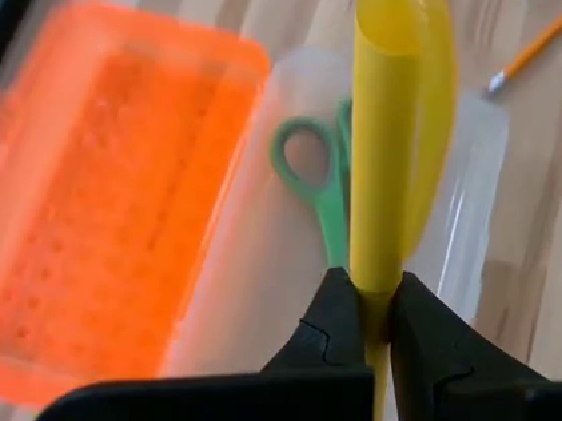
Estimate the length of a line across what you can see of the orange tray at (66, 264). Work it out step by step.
Actual size ≈ 22.0 cm
Edges: (13, 401), (154, 14)
Size in pixels = √((154 − 13)² + (401 − 14)²) = 412 px
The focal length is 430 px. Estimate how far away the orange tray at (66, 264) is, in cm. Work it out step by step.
Distance = focal length × actual size ÷ size in pixels = 430 × 22.0 ÷ 412 = 23.0 cm
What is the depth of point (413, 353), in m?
0.073
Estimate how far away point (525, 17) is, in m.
0.285
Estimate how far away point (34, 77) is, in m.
0.251
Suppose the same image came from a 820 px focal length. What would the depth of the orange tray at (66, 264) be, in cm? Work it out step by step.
Distance = focal length × actual size ÷ size in pixels = 820 × 22.0 ÷ 412 = 43.8 cm
